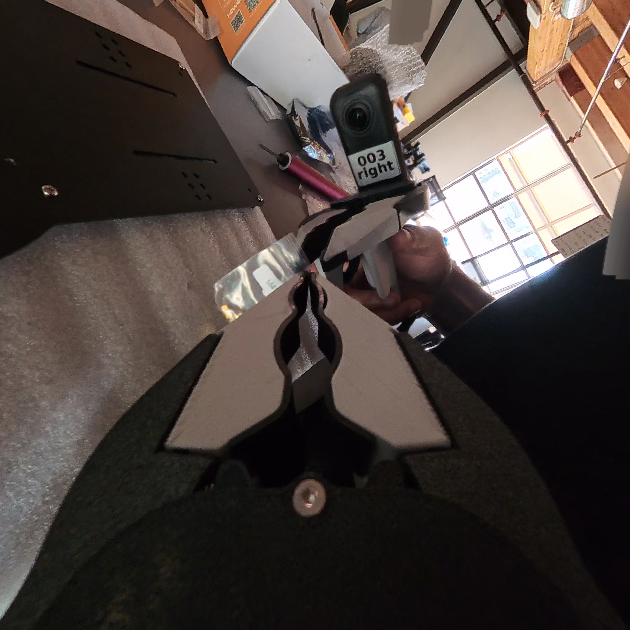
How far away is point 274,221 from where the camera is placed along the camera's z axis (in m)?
0.28

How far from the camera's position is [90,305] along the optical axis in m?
0.13

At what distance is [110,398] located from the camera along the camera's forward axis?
0.12m

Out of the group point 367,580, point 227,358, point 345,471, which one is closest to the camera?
point 367,580

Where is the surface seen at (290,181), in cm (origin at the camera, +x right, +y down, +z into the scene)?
(-2.9, -15.5, 33.8)

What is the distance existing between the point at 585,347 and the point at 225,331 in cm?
19.6

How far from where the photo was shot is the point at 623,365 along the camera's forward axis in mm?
155

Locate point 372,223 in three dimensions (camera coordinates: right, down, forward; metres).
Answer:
(0.032, -0.053, 0.168)

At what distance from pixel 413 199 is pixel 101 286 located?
7.07 inches

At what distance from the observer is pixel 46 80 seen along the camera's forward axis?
0.459ft

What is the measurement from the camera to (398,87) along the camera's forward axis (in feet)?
1.77

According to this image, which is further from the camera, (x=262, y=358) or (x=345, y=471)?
(x=345, y=471)

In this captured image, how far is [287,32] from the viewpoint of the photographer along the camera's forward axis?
315mm

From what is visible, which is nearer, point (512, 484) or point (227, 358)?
point (512, 484)

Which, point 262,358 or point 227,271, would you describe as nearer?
point 262,358

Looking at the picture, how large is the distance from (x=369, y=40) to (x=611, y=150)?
5.99 meters

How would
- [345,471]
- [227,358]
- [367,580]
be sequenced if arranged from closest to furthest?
[367,580]
[227,358]
[345,471]

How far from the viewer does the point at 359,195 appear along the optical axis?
0.832ft

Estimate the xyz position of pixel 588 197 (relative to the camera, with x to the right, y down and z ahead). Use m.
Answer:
(4.329, -1.898, 4.728)

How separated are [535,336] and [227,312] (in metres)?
0.19

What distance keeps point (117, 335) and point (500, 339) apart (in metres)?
0.23

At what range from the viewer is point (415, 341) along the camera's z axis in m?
0.09
